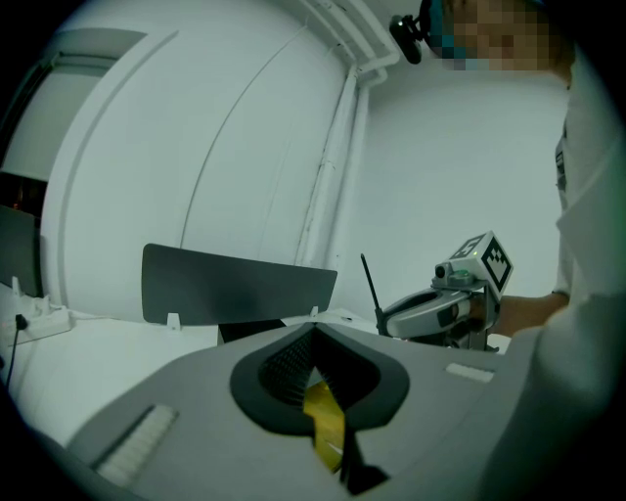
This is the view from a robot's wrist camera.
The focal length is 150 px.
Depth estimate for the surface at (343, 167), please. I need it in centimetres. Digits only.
89.9
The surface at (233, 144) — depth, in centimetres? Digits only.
45.9
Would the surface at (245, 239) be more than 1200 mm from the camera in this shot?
No
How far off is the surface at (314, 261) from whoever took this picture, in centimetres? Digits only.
82.7
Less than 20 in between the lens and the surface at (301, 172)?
No
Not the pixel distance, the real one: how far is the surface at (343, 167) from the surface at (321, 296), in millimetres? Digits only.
824
